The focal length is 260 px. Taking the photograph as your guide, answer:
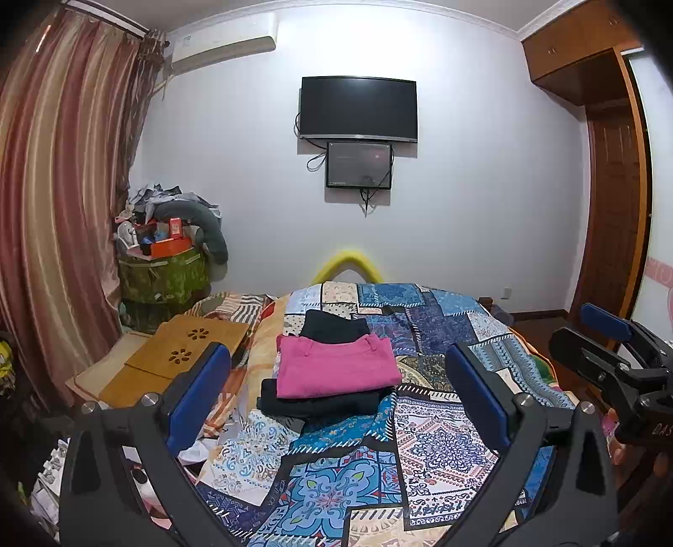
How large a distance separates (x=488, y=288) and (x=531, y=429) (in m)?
2.00

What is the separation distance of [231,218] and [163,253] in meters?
0.55

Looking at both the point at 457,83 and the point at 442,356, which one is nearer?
the point at 442,356

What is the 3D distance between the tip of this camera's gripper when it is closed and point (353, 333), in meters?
0.55

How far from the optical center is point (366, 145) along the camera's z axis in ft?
4.66

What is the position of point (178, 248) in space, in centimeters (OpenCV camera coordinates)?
(-95.7, -13.3, 134.5)

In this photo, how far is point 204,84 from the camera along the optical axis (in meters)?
1.36

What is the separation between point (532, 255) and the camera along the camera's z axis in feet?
5.43

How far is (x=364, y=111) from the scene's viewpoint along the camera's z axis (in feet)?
4.46

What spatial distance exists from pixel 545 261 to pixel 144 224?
3093 millimetres

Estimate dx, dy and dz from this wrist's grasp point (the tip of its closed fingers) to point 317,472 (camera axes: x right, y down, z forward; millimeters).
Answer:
(-30, 263, 166)

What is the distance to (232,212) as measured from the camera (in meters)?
1.64

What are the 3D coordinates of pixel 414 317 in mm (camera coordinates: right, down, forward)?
(265, 160, 856)

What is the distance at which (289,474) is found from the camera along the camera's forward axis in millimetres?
317

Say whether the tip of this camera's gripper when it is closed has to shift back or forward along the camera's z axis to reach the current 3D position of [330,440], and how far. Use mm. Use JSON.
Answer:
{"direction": "forward", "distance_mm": 255}

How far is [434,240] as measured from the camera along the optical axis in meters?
1.65

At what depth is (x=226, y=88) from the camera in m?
1.38

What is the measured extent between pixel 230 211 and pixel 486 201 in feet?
5.85

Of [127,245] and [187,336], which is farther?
[127,245]

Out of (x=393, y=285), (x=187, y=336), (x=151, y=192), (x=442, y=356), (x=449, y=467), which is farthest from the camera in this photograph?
(x=151, y=192)

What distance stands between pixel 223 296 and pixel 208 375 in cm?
116.6

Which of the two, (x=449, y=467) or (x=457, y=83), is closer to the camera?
(x=449, y=467)

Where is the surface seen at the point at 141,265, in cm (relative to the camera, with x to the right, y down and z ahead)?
(-120.7, -3.2, 126.0)

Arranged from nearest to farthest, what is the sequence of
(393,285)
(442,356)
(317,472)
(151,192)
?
(317,472)
(442,356)
(393,285)
(151,192)

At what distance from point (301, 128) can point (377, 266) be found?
1020 mm

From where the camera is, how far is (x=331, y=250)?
66.81 inches

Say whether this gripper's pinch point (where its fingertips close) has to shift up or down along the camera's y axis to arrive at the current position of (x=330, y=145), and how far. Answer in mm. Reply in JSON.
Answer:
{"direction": "up", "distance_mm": 788}
